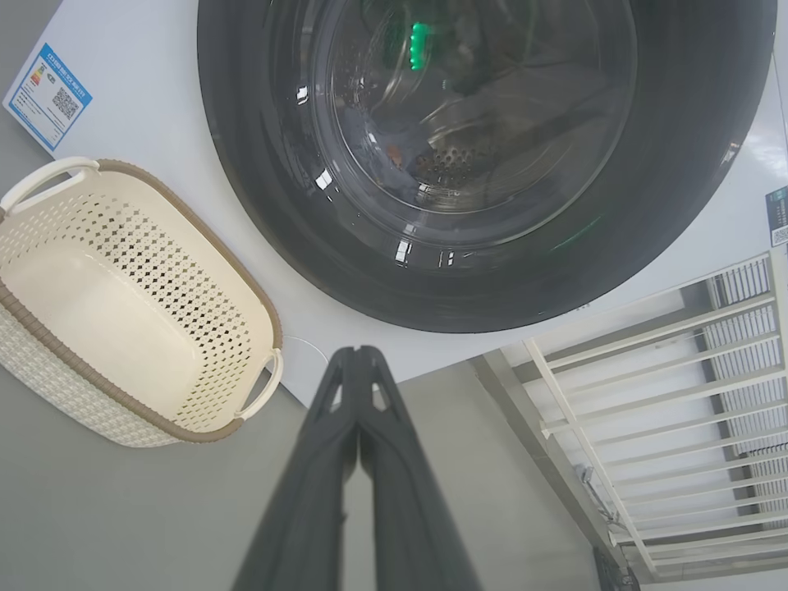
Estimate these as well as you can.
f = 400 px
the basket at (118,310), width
Somewhere near 276 mm.
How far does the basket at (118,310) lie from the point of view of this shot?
Around 478 mm.
